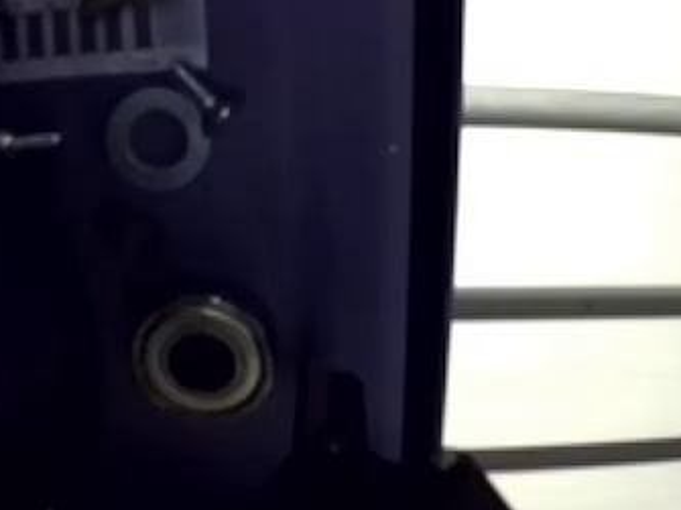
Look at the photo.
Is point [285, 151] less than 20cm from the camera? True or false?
True

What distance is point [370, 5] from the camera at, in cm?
Measured from the camera, point [370, 5] is 15.6cm away.

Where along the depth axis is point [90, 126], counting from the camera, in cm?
Measured from the camera, point [90, 126] is 16.5cm away.

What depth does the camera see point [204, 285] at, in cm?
Point [204, 285] has a depth from the camera of 18.1cm.

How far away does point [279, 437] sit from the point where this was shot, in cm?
The depth of point [279, 437] is 19.8cm.

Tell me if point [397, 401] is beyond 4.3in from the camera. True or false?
True

